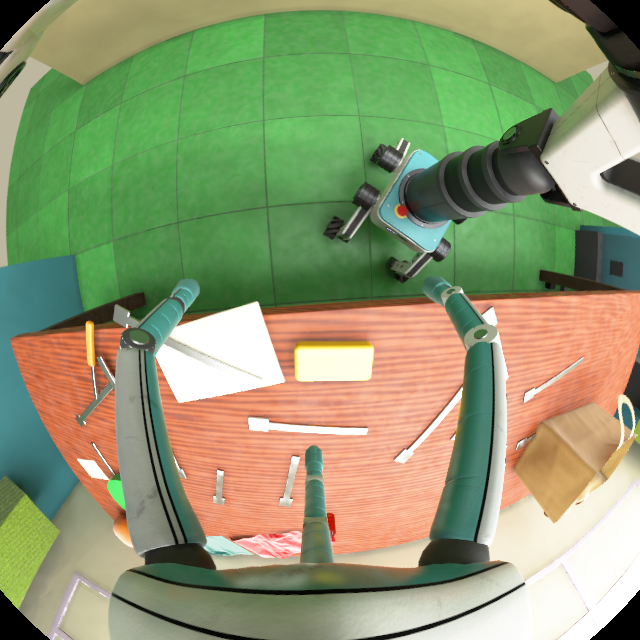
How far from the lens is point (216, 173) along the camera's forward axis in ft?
3.171

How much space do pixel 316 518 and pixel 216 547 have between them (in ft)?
3.180

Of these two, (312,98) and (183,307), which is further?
(312,98)

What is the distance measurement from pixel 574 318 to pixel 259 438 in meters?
0.804

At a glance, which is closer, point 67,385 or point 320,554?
point 320,554

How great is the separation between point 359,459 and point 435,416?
0.182 m

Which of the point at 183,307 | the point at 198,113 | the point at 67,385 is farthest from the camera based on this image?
the point at 198,113

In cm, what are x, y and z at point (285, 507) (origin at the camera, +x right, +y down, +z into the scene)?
(-8.8, 48.1, 51.9)

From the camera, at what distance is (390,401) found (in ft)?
1.416

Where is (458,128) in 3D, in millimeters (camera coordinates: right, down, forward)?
(734, -1016, 921)

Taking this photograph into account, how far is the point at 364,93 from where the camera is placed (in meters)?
0.871

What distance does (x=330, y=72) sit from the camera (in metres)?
0.827

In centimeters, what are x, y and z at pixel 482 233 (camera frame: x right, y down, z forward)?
(86.0, -45.8, 108.9)

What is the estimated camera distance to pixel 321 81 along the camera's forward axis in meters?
0.845

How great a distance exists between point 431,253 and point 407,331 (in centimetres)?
53.6

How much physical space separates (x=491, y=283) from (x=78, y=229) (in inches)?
96.78

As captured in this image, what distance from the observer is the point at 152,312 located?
3.79 inches

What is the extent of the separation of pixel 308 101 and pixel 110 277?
1.392 m

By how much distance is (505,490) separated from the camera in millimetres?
594

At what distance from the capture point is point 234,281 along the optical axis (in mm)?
1116

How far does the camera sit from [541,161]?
0.624 feet

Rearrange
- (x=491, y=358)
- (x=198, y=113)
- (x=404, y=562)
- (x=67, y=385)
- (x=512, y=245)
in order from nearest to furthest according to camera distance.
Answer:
(x=491, y=358)
(x=67, y=385)
(x=404, y=562)
(x=198, y=113)
(x=512, y=245)

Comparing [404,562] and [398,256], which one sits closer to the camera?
[404,562]
